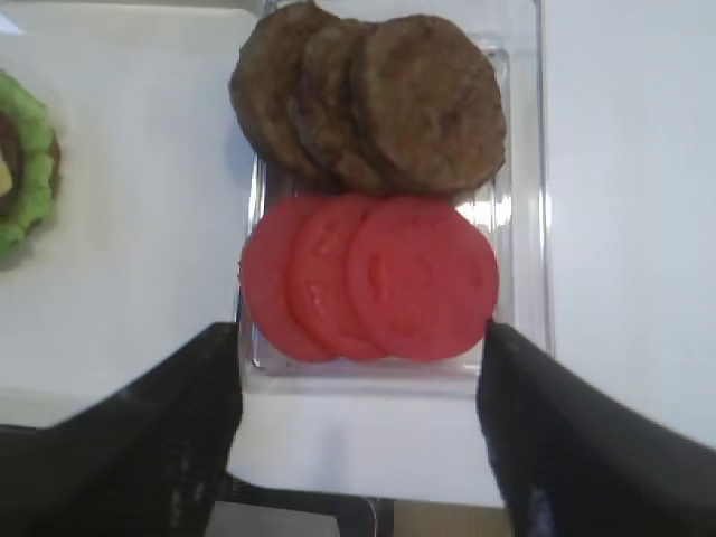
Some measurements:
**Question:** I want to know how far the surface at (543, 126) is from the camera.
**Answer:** I'd say 11.7 inches.

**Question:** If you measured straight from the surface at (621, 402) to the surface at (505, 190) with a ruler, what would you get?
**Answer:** I get 4.8 inches.

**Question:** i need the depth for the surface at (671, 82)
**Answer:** I'd estimate 11.7 inches.

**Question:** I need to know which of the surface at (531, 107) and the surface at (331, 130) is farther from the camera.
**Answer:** The surface at (531, 107) is further away.

